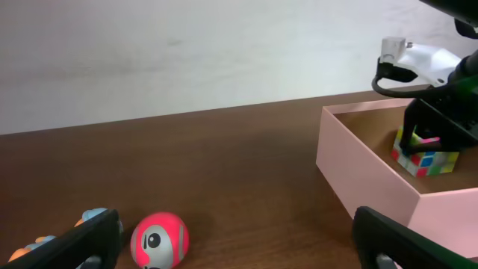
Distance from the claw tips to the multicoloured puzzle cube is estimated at 35.2 cm.
